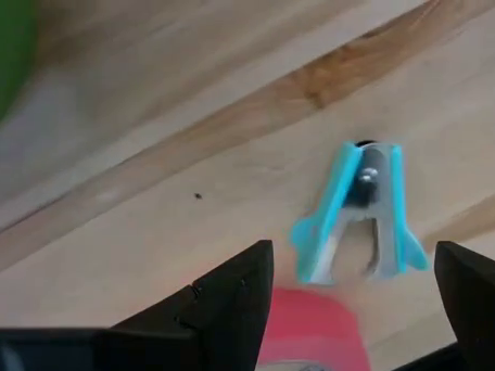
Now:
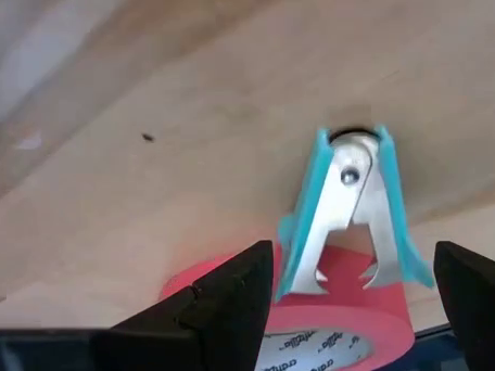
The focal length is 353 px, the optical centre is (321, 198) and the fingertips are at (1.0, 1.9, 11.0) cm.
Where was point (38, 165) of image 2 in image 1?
[108, 209]
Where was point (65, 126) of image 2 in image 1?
[138, 186]
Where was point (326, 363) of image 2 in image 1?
out of view
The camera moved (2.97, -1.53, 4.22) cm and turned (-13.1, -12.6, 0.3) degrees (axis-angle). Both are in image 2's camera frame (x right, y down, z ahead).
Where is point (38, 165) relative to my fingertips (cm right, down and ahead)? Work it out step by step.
In image 1: (108, 209)
Lens distortion: small
Without the rotation = (108, 209) rotated by (13.1, 12.6, -0.3) degrees = (200, 131)
Shift in x = 200 - 38 = 162 px
Pixels from centre = 200 - 321 = -121 px
Depth = (focal length * move right - pixels from centre * move ahead) / shift = (353 * 2.97 - (-121) * 4.22) / 162 = (1048.41 - (-510.62)) / 162 = 1559.03 / 162 = 9.6 cm
Right of the camera = (x - centre x) * depth / focal length = (38 - 321) * 9.6 / 353 = -7.7 cm
Down from the camera = (y - centre y) * depth / focal length = (165 - 198) * 9.6 / 353 = -0.9 cm
From the fingertips = (right, down, depth) - fingertips = (-7.7, -0.9, 9.6) - (1.0, 1.9, 11.0) = (-8.7, -2.8, -1.4) cm
Between the fingers? no
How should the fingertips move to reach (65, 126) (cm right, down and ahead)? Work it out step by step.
In image 1: (138, 186)
Lens distortion: small
Without the rotation = (138, 186) rotated by (13.1, 12.6, -0.3) degrees = (224, 108)
Shift in x = 224 - 65 = 159 px
Pixels from centre = 224 - 321 = -97 px
Depth = (focal length * move right - pixels from centre * move ahead) / shift = (353 * 2.97 - (-97) * 4.22) / 159 = (1048.41 - (-409.34)) / 159 = 1457.75 / 159 = 9.2 cm
Right of the camera = (x - centre x) * depth / focal length = (65 - 321) * 9.2 / 353 = -6.7 cm
Down from the camera = (y - centre y) * depth / focal length = (126 - 198) * 9.2 / 353 = -1.9 cm
From the fingertips = (right, down, depth) - fingertips = (-6.7, -1.9, 9.2) - (1.0, 1.9, 11.0) = (-7.7, -3.8, -1.8) cm
Between the fingers? no
